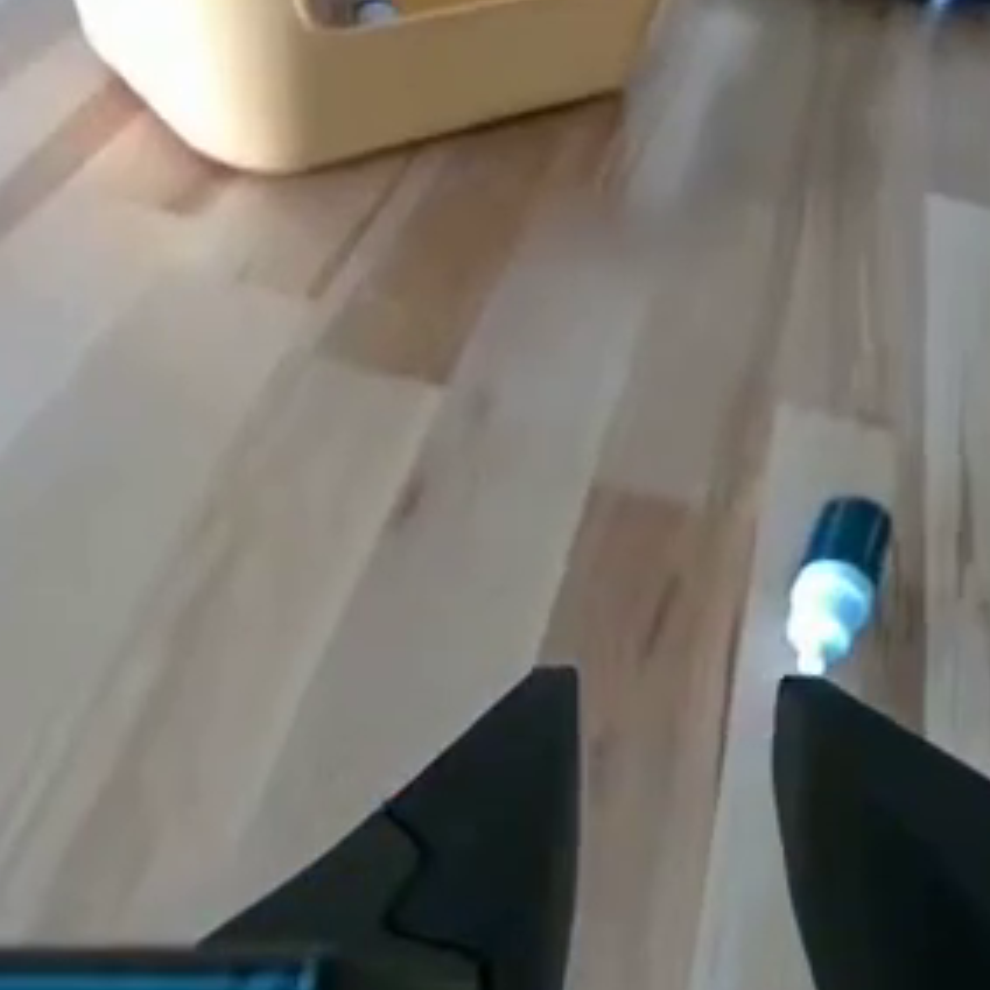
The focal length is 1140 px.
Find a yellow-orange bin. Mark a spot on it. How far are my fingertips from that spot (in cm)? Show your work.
Where the fingertips would meet: at (700, 732), depth ≈ 11.0 cm
Yellow-orange bin: at (313, 99), depth ≈ 33.6 cm
Forward = object depth - fingertip depth = 33.6 - 11.0 = 22.6 cm
Right of the fingertips ≈ -9.4 cm
Down from the fingertips ≈ -14.8 cm
Straight-line distance = √(forward² + right² + down²) = √(22.6² + (-9.4)² + (-14.8)²) = 28.6 cm
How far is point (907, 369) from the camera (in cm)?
34.7
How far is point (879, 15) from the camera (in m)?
0.533
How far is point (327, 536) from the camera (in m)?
0.265
